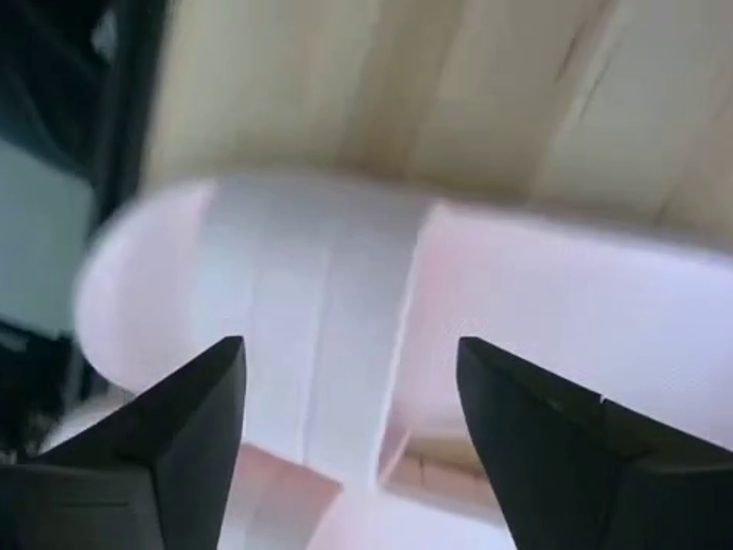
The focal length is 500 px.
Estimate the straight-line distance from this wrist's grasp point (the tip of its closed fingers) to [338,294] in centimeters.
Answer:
3.5

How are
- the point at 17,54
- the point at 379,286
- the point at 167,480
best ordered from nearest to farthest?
the point at 167,480 < the point at 379,286 < the point at 17,54

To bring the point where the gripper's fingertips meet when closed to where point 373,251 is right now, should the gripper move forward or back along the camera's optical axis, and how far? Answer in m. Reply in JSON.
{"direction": "forward", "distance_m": 0.028}

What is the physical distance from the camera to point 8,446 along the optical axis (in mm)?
279

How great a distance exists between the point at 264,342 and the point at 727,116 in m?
0.165

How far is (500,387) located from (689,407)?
155 millimetres

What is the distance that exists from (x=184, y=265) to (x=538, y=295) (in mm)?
137

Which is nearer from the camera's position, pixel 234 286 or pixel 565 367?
pixel 234 286

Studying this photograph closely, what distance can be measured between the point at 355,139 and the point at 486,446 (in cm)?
11.8

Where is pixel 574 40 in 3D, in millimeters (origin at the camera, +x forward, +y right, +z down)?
(165, 66, -75)

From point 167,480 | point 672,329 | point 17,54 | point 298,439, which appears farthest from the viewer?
point 17,54

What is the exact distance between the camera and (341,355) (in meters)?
0.145

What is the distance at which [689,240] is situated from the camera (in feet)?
0.605

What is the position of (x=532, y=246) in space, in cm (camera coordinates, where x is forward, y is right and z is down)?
(18.7, 6.0, -1.0)

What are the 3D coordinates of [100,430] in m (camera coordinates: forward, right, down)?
(0.063, -0.036, 0.021)

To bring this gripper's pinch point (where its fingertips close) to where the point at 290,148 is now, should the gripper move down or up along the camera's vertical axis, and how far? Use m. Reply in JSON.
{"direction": "up", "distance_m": 0.064}

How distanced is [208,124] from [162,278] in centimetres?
6.5

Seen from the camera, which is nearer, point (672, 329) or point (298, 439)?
point (298, 439)

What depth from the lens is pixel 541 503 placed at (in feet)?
0.261

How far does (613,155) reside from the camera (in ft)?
0.580

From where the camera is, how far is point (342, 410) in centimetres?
15.0

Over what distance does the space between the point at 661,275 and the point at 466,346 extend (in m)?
0.119

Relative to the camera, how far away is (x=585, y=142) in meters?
0.176

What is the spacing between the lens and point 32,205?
2.966 ft

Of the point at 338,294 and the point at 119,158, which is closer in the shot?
the point at 338,294

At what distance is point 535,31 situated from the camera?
0.539ft

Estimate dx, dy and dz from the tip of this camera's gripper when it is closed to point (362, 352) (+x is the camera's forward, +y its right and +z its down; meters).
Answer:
(0.033, -0.001, 0.004)
